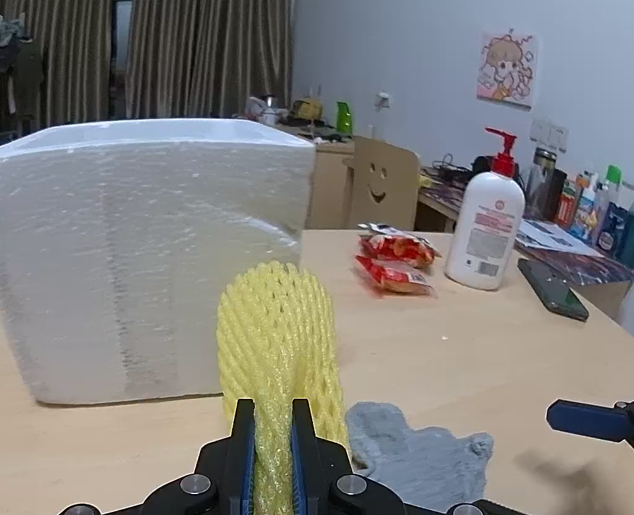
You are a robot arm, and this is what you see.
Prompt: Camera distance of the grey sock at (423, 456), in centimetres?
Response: ~19.1cm

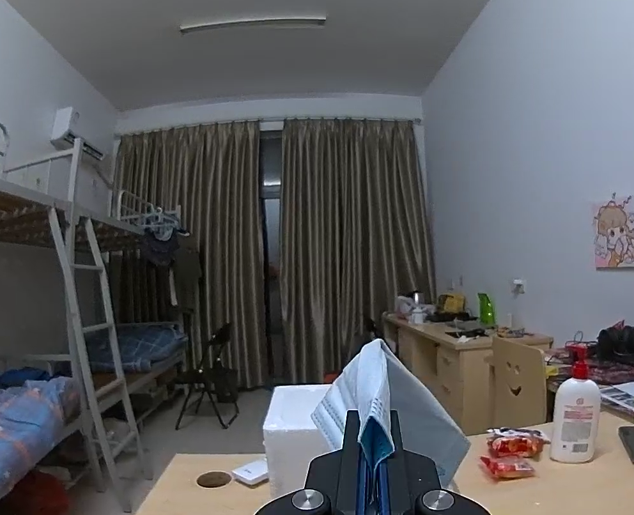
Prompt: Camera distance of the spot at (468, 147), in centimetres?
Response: ~292.5cm

